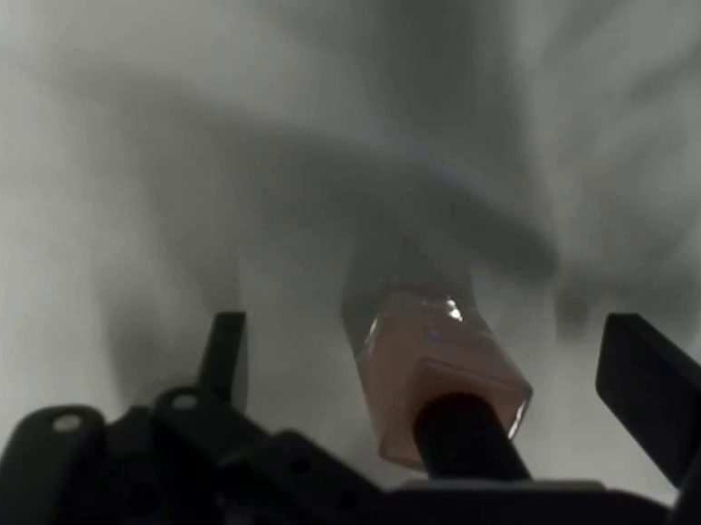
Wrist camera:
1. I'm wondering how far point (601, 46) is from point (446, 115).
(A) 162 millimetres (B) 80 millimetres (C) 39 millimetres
(C) 39 millimetres
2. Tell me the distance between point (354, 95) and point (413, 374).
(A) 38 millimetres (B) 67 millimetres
(B) 67 millimetres
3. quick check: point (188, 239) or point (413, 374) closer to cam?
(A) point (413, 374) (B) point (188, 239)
(A) point (413, 374)
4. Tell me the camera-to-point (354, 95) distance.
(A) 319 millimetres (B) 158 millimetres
(B) 158 millimetres
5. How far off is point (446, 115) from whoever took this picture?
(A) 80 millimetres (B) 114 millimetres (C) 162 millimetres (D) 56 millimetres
(C) 162 millimetres
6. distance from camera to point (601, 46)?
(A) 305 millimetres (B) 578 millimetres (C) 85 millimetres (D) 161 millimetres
(D) 161 millimetres
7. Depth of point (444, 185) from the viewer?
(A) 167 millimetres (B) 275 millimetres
(A) 167 millimetres
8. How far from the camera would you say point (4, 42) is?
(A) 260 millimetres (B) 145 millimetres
(B) 145 millimetres
